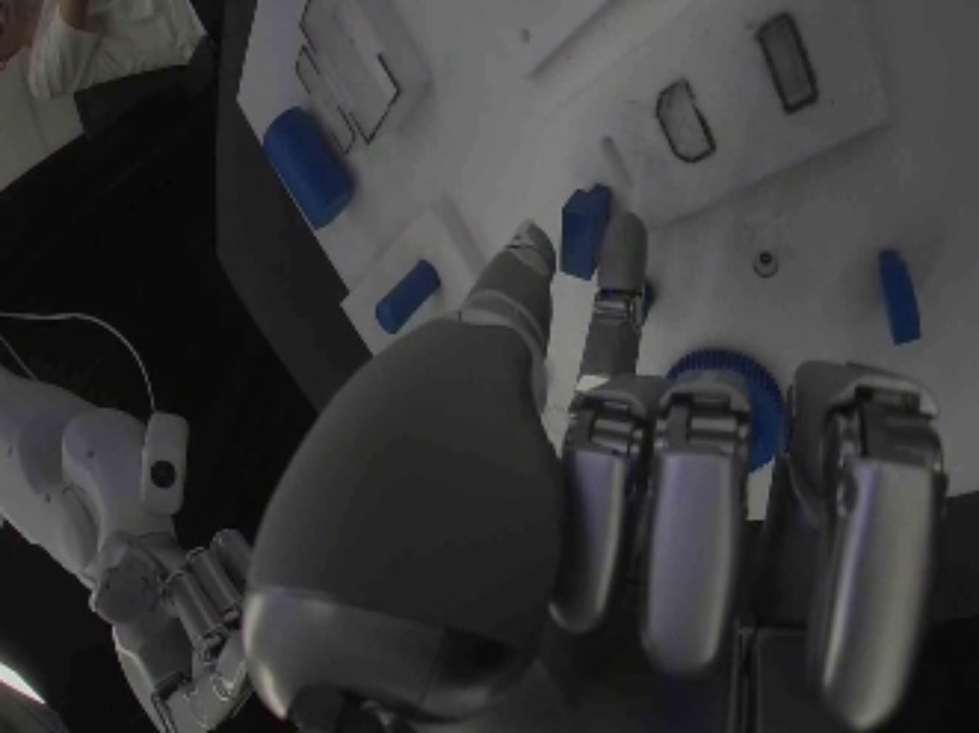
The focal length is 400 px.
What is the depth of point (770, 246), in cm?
13.2
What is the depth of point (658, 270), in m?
0.163
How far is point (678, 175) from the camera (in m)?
0.131
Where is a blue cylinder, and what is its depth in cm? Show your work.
Pixel: (297, 149)
Opposite edges: (276, 118), (339, 212)
Size in the image = sqrt((339 - 276)**2 + (212 - 118)**2) = 113 px
Real size ~ 6.3 cm
Depth = focal length * real size / size in the image = 400 * 6.3 / 113 = 22.3 cm
